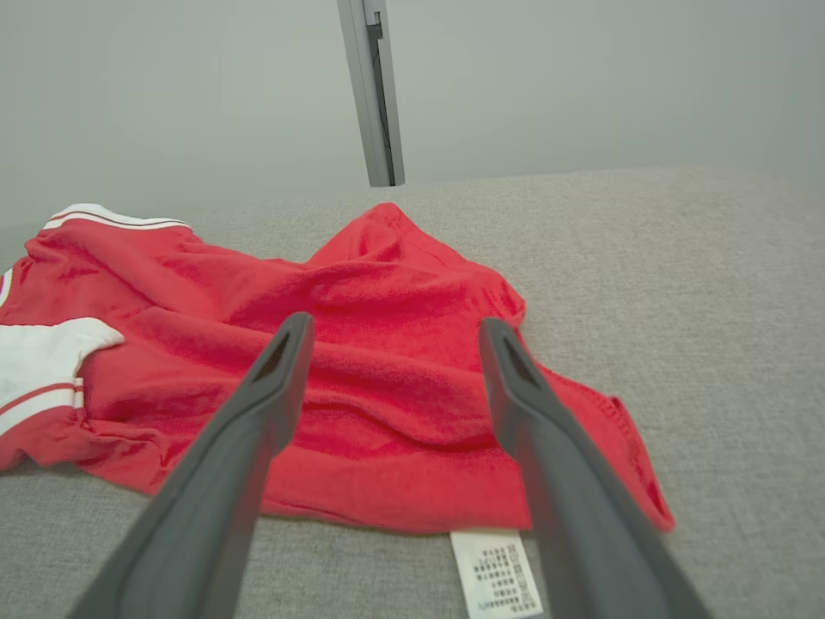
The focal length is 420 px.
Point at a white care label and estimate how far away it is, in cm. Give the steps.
Pixel: (496, 571)
Edges: (461, 581), (529, 565)
Size in the image = √((529 - 461)² + (581 - 565)²) = 70 px
Real size ≈ 2.5 cm
Depth = focal length · real size / size in the image = 420 · 2.5 / 70 = 15.0 cm
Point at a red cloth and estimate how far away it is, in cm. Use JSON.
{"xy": [369, 378], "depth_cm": 18.2}
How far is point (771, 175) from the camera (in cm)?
37.3
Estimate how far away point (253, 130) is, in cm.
69.1
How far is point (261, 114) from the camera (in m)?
0.675
